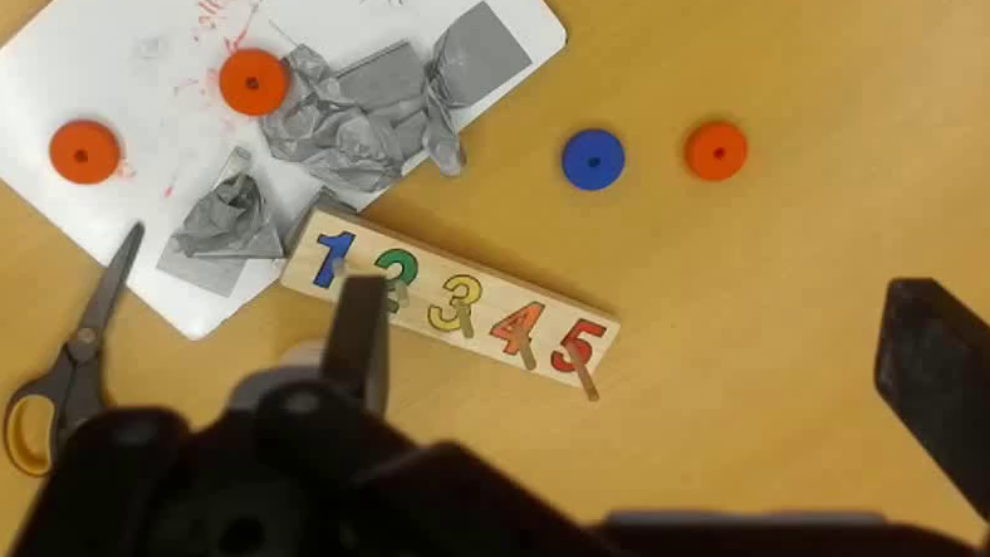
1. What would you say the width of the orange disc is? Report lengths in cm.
4 cm
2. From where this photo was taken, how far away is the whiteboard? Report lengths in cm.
51 cm
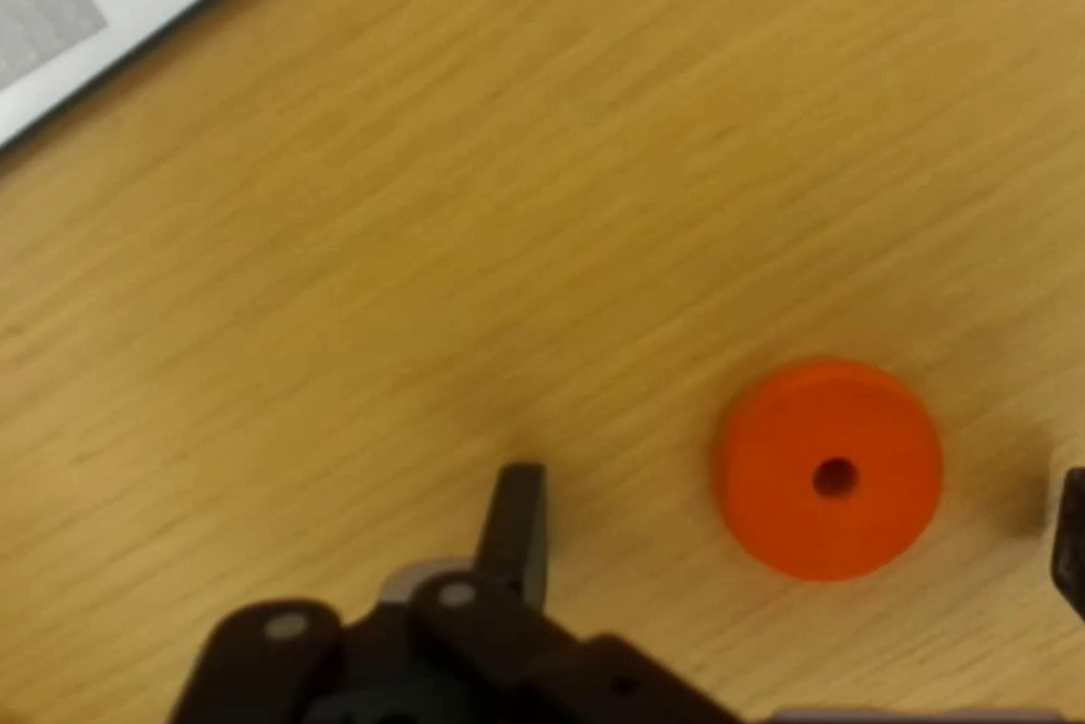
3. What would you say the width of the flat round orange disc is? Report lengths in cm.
3 cm
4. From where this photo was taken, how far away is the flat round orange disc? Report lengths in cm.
15 cm
